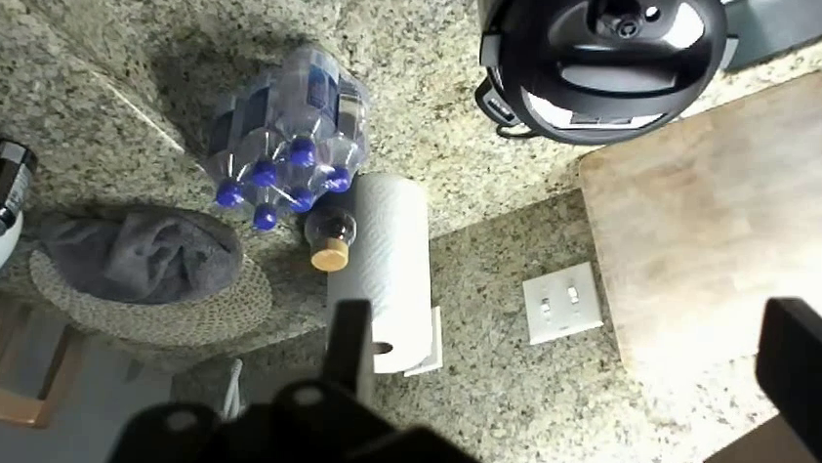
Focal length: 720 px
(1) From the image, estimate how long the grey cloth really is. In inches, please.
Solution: It comes to about 11.3 inches.
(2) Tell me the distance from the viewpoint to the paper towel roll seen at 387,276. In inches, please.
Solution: It's 42.0 inches away.
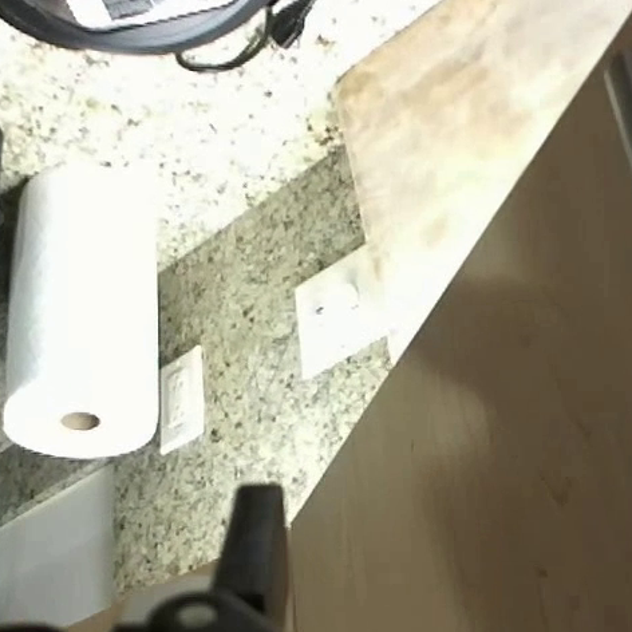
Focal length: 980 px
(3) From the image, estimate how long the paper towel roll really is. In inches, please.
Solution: It comes to about 12.8 inches.
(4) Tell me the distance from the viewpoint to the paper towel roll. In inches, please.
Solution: It's 39.9 inches away.
